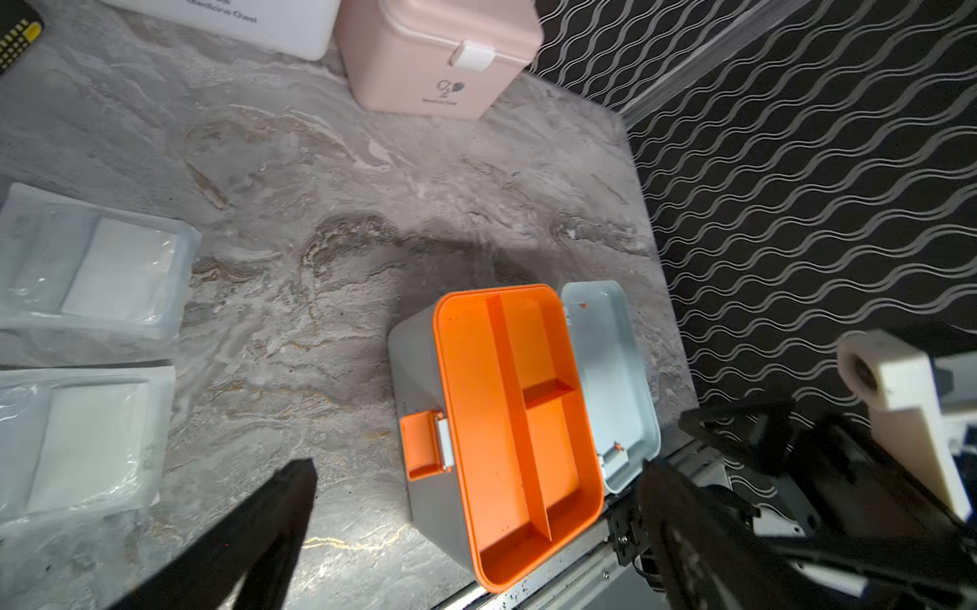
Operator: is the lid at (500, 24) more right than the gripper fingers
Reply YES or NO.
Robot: YES
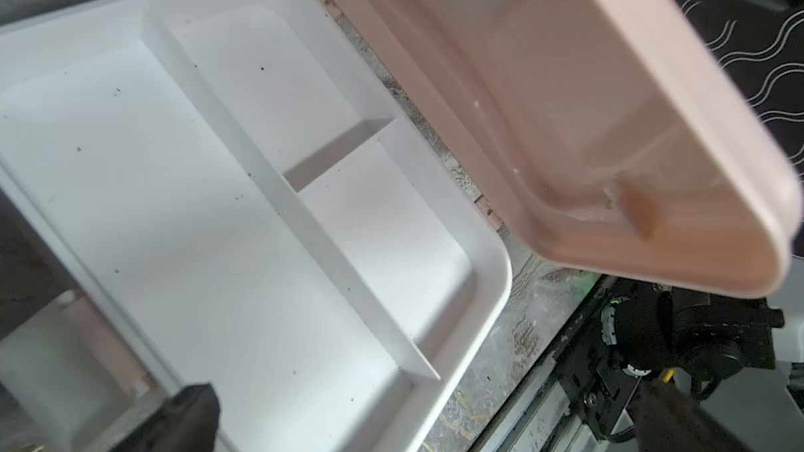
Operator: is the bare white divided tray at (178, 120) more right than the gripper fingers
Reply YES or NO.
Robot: NO
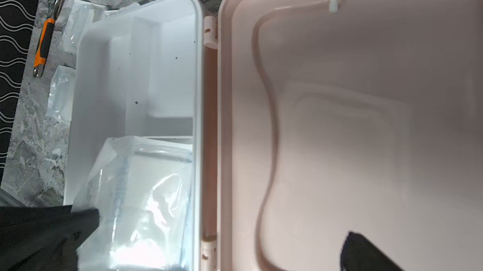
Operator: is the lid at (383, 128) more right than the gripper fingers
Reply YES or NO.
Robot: YES
